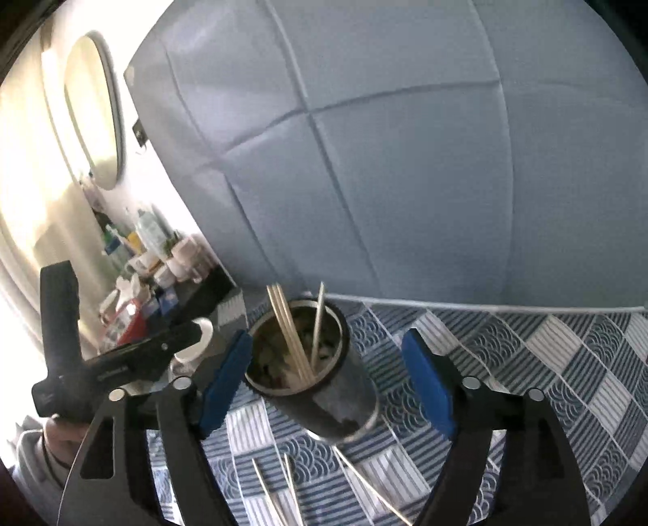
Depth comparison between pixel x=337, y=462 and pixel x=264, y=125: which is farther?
Pixel x=264, y=125
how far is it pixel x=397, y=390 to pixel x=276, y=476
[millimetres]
About 200 millimetres
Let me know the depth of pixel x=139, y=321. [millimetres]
About 438 millimetres
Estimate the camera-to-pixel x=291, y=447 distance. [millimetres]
About 269 millimetres
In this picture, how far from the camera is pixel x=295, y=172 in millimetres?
About 309 millimetres
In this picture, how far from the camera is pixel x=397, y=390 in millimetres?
About 292 millimetres
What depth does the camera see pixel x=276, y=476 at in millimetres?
About 238 millimetres
